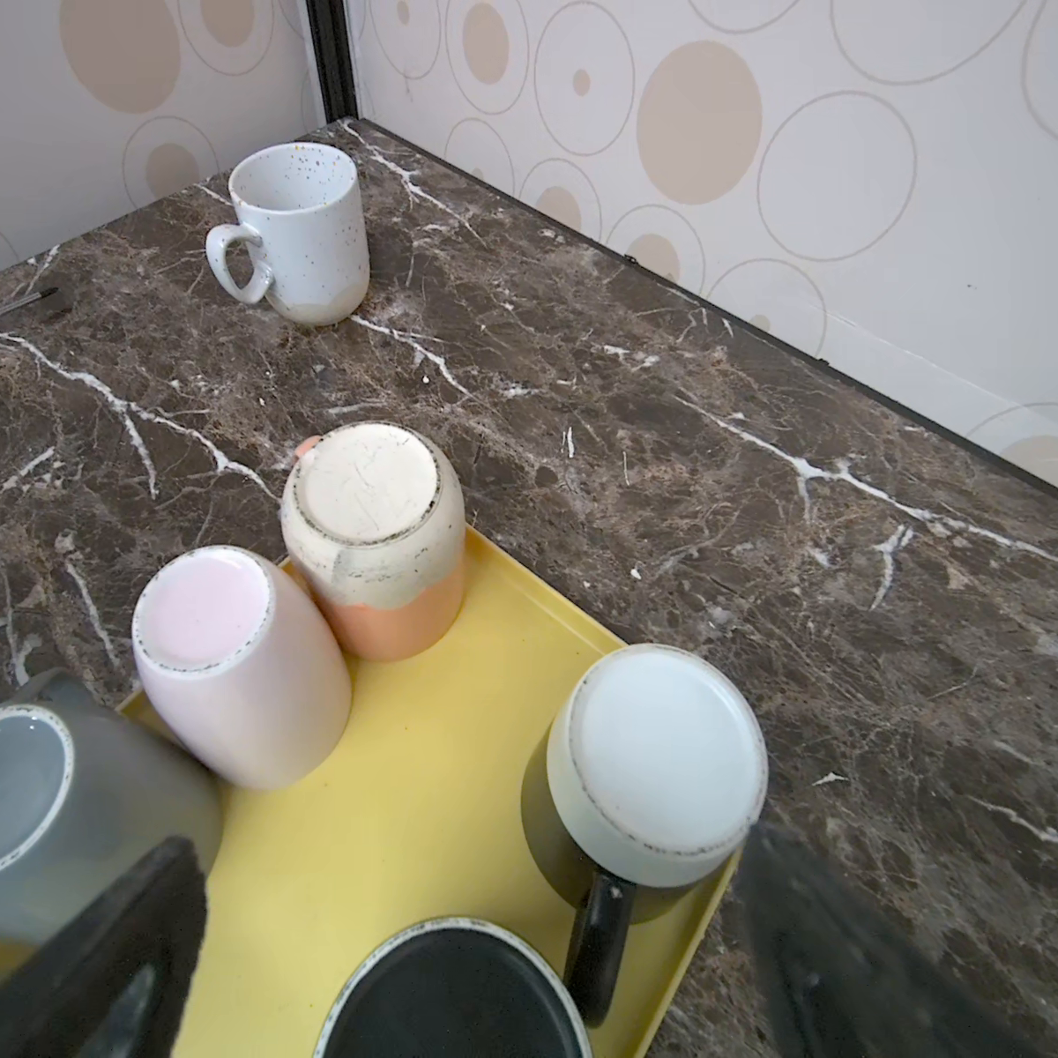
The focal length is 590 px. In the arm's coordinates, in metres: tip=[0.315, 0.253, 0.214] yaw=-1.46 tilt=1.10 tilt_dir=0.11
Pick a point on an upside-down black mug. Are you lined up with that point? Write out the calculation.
Upside-down black mug: at (454, 994)
Spot straight below the gripper: (465, 921)
Offset right in the picture ≈ -0.003 m
Offset up in the picture ≈ -0.017 m
Picture right, in the arm's axes = (cos(yaw), sin(yaw)) = (cos(-1.46), sin(-1.46)) = (0.111, -0.994)
Picture up, in the arm's axes = (-sin(yaw), cos(yaw)) = (0.994, 0.111)
Move = offset right × picture right + offset up × picture up = -0.003 × (0.111, -0.994) + (-0.017) × (0.994, 0.111) = (-0.017, 0.001) m
Goal = tip + move = (0.315, 0.253) + (-0.017, 0.001) = (0.298, 0.254) m
Length of the move = √((-0.017)² + 0.001²) = 0.017 m
Lined up (within 0.02 m)? 0.017 < 0.02, so yes
